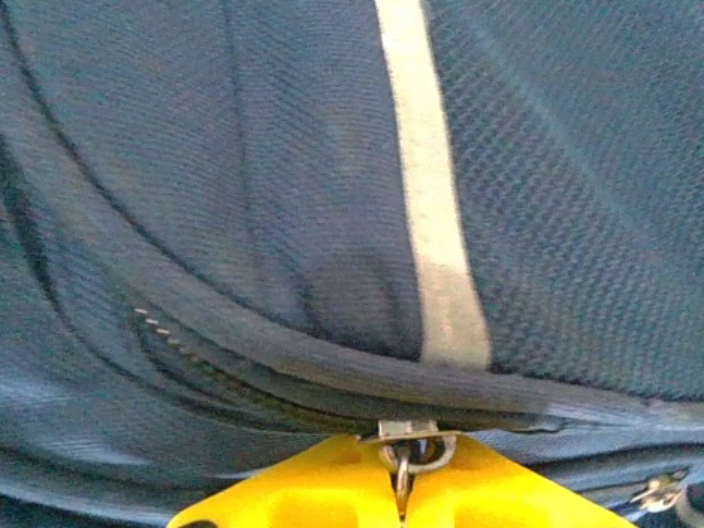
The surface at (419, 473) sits 3 in from the camera.
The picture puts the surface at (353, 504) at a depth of 3 in.
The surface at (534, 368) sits 3 in from the camera.
